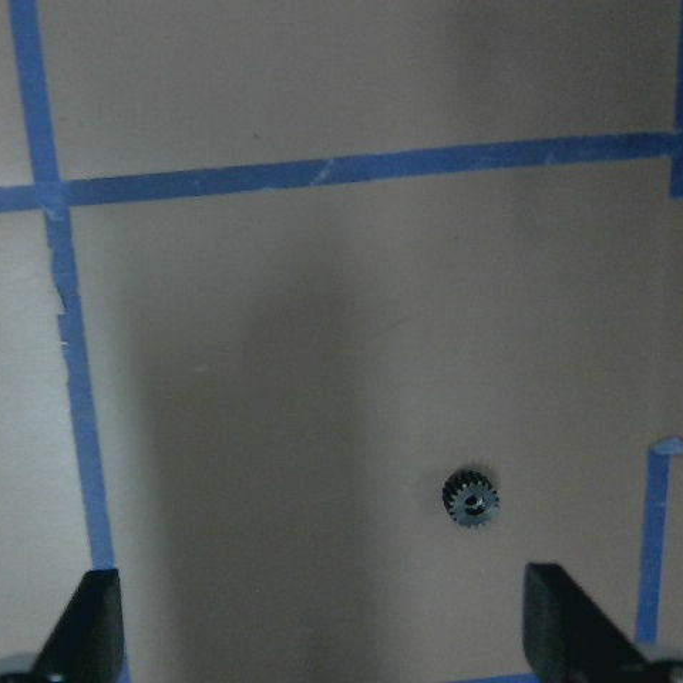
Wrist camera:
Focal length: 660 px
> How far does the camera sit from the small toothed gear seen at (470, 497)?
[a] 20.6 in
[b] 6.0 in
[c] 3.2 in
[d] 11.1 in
[d] 11.1 in
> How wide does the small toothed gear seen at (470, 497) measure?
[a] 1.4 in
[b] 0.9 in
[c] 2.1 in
[b] 0.9 in
